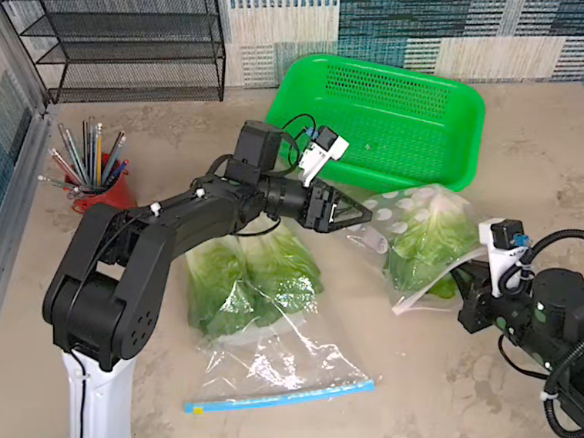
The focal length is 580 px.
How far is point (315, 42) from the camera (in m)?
1.18
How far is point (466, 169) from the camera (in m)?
0.99
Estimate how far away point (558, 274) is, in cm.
64.9
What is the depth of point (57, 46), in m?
1.12
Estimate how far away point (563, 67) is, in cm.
124.1
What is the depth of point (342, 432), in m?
0.82
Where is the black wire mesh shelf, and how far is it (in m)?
(102, 15), 1.114 m
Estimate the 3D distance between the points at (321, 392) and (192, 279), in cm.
24.6
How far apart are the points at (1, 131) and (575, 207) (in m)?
1.08
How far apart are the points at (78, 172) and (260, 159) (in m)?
0.35
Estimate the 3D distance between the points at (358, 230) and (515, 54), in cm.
58.8
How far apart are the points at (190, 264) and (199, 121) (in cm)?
37.8
